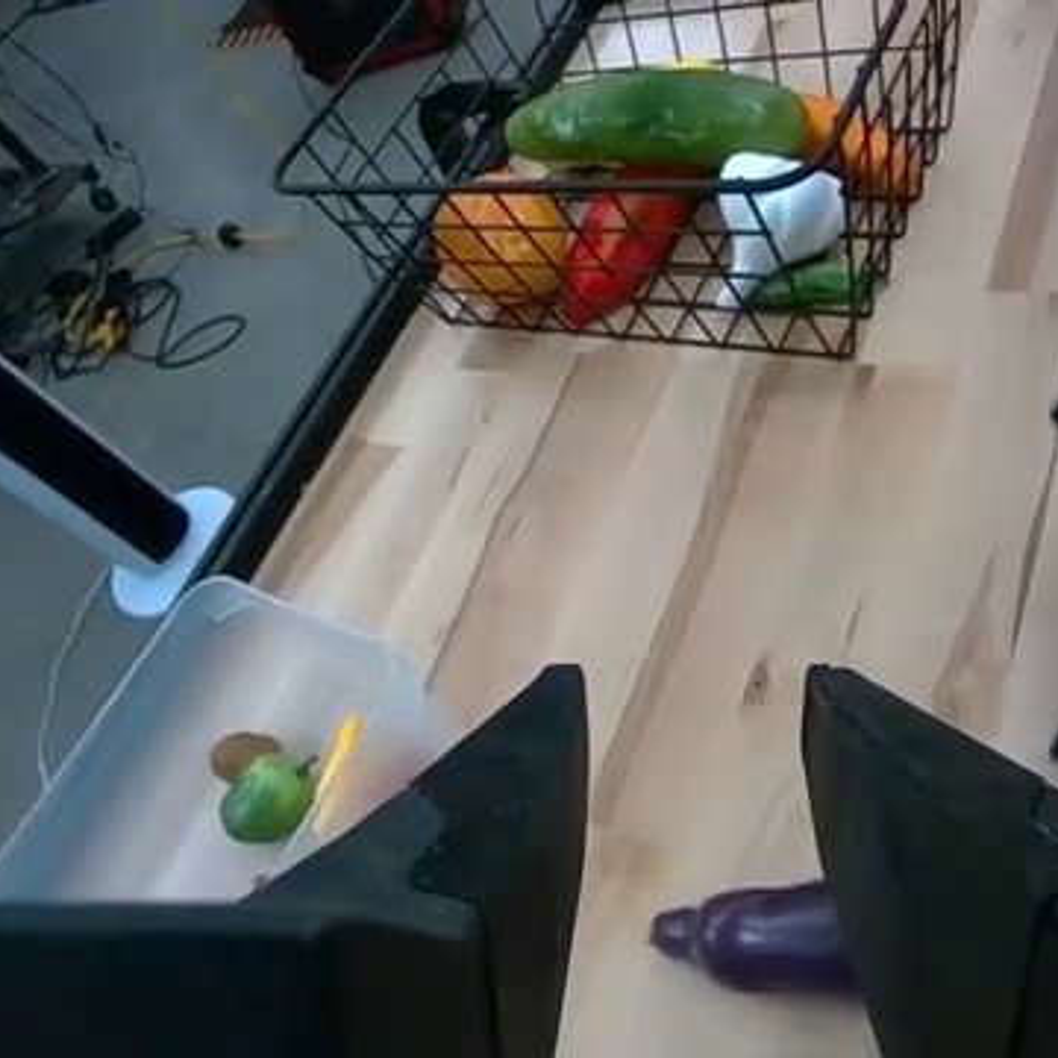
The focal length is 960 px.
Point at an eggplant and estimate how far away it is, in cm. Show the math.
Position in the image: (762, 938)
Edges: (753, 889), (753, 988)
Size in pixels = 988 - 889 = 99 px
Actual size ≈ 2.9 cm
Depth = focal length × actual size / size in pixels = 960 × 2.9 / 99 = 28.1 cm
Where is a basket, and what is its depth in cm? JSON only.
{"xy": [462, 221], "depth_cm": 48.6}
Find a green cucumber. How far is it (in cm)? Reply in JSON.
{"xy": [650, 116], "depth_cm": 46.0}
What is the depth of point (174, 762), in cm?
41.4
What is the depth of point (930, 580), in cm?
34.9
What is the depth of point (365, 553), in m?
0.467
